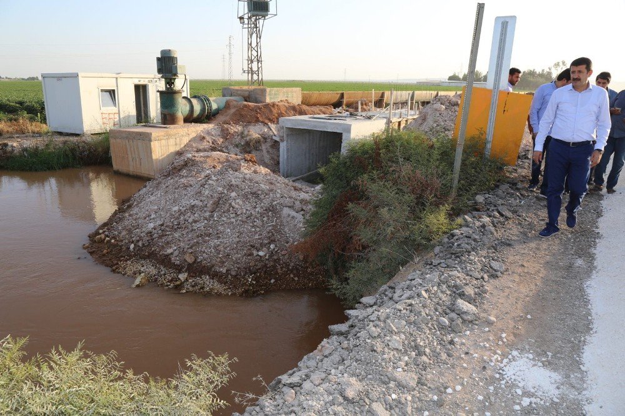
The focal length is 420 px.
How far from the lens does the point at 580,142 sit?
4.75 meters

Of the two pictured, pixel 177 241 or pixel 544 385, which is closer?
pixel 544 385

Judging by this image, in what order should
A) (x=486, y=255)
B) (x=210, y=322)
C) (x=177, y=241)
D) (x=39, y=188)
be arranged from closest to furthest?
(x=486, y=255)
(x=210, y=322)
(x=177, y=241)
(x=39, y=188)

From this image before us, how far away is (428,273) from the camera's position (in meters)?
4.64

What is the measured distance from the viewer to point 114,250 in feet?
29.7

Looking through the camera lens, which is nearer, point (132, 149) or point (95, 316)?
point (95, 316)

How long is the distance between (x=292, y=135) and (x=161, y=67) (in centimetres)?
527

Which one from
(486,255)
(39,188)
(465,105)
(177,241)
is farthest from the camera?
(39,188)

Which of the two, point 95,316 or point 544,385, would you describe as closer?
point 544,385

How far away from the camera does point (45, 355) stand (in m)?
5.89

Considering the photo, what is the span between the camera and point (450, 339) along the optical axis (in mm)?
3656

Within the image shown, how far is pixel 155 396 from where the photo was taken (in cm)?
297

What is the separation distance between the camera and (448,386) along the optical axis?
3.19 meters

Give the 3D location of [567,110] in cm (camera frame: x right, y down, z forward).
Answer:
(288, -110, 477)

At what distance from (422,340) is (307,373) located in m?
1.03

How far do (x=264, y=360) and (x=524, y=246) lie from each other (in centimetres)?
372

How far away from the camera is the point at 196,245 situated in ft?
27.9

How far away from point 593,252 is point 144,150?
510 inches

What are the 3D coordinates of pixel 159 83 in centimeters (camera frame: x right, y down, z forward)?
(-708, -575, 1950)

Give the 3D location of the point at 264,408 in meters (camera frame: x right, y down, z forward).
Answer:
(-0.36, 1.53, 3.21)

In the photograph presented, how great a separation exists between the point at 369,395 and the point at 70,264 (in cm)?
769

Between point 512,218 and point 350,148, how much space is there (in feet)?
9.76

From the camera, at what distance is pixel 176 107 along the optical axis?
51.3 ft
